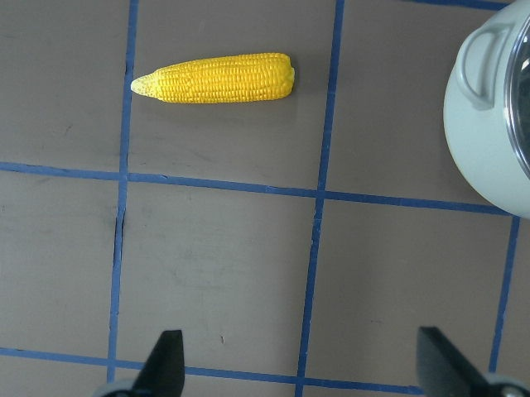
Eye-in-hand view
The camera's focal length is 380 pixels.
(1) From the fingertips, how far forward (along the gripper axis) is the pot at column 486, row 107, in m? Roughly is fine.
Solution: That'd be 0.19 meters.
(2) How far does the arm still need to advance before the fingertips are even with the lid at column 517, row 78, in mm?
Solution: 172 millimeters.
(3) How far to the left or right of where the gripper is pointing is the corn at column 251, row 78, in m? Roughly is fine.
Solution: Around 0.03 meters left.
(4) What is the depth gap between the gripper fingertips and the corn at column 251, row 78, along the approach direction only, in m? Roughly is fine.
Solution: Around 0.26 meters forward.
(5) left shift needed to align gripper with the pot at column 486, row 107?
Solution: No.
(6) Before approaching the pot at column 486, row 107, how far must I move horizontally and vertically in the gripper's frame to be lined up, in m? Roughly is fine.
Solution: In gripper coordinates, pointing the fingers straight at the pot at column 486, row 107 calls for a shift of 0.18 meters right and 0.12 meters up.
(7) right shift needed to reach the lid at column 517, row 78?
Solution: Yes.
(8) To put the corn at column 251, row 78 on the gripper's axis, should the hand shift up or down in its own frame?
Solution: It's up in the gripper's frame.
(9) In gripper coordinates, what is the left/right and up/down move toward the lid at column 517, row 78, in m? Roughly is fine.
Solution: It's 0.20 meters right and 0.14 meters up in the gripper's frame.
